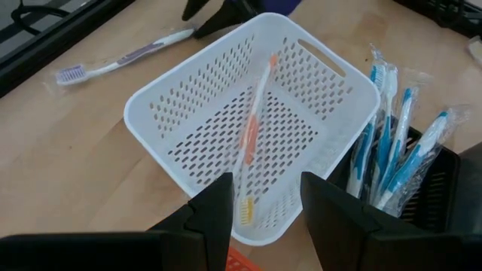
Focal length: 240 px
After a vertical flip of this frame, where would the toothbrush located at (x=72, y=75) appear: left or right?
left

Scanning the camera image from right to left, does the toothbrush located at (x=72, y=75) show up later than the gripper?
yes

